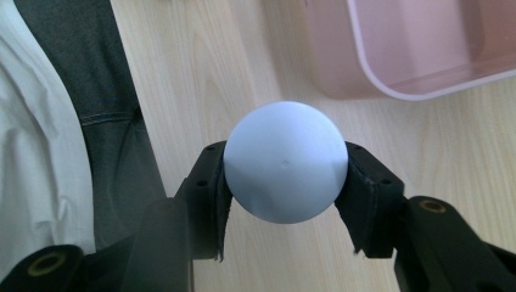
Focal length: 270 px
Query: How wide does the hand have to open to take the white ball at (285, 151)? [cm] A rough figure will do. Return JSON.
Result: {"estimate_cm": 4}
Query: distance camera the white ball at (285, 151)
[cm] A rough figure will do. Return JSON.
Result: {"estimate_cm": 8}
